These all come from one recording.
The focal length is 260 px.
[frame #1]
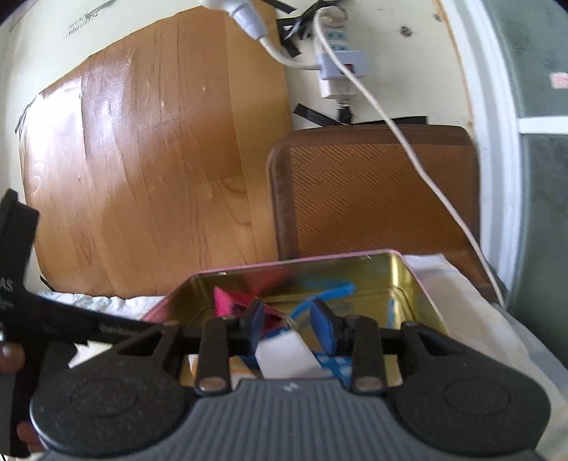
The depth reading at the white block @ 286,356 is two hundred eight millimetres.
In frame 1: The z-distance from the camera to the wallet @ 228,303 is two hundred eighty-eight millimetres.
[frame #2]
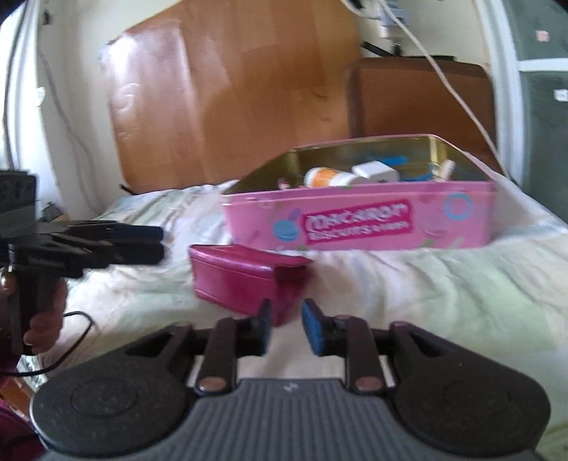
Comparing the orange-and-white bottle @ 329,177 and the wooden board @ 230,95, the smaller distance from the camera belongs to the orange-and-white bottle.
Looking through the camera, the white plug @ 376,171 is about three hundred thirty-four millimetres away.
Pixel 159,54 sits four hundred ninety-nine millimetres from the camera.
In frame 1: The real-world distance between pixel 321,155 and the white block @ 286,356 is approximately two hundred eighty-two millimetres.
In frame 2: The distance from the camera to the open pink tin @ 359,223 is two hundred forty-six millimetres.
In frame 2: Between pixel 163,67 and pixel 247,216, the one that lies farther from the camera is pixel 163,67.
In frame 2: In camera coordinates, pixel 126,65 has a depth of five hundred twenty-seven millimetres.
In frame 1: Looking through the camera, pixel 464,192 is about three hundred seventy-five millimetres away.
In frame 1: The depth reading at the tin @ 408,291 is two hundred eighty-seven millimetres.
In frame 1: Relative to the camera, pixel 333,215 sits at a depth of three hundred ninety-nine millimetres.
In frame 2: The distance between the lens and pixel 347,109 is five hundred fifteen millimetres.
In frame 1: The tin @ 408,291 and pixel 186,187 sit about three hundred sixty-eight millimetres from each other.
